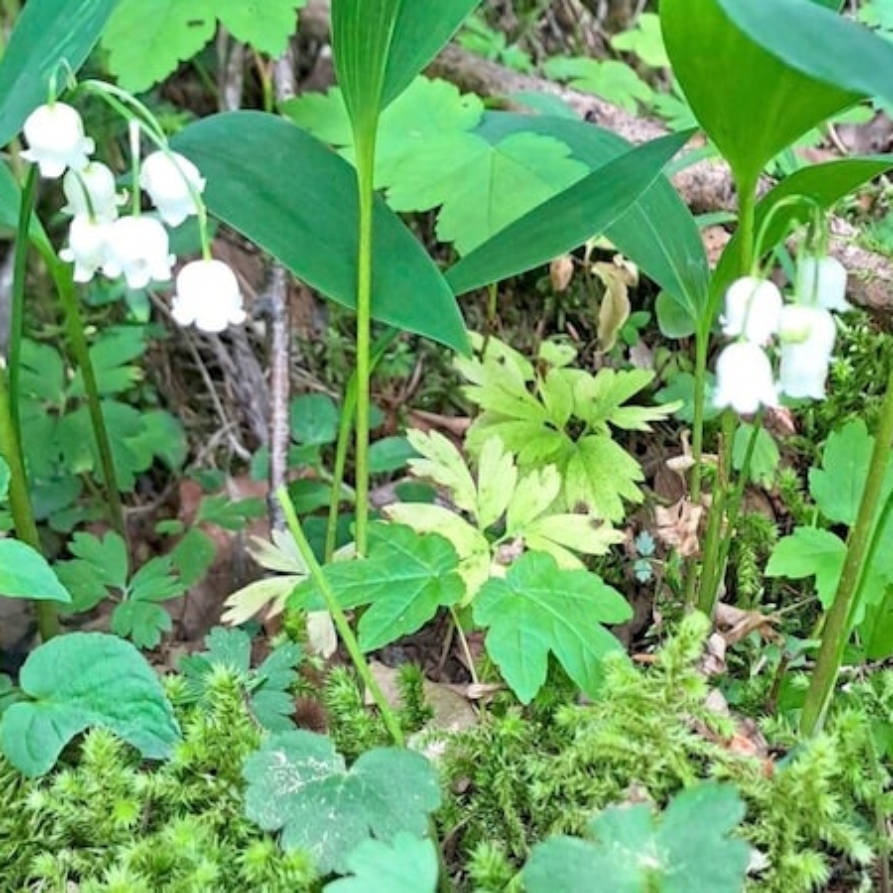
What size is the serrated green leaf seen at <336, 796> along its longest edge? Round it. Answer in a sentence.
In real life, the serrated green leaf seen at <336, 796> is about 0.04 m long.
Figure out whether the plant stalk seen at <884, 445> or the broad green leaf seen at <316, 217> is nearer the camera. Answer in a sentence.
Comparing the broad green leaf seen at <316, 217> with the plant stalk seen at <884, 445>, the nearer to the camera is the plant stalk.
